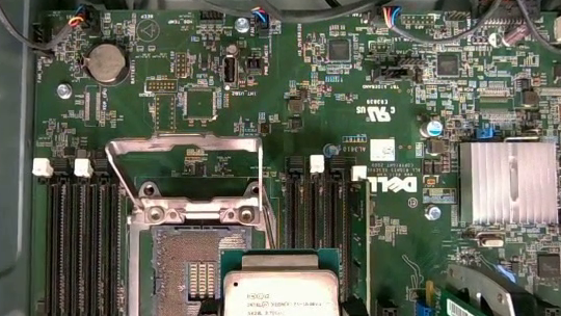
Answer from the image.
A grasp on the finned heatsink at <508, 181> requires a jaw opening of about 5 cm.
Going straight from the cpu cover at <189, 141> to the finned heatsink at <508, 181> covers 16 cm.
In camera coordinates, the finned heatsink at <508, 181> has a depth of 20 cm.
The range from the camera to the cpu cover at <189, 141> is 21 cm.
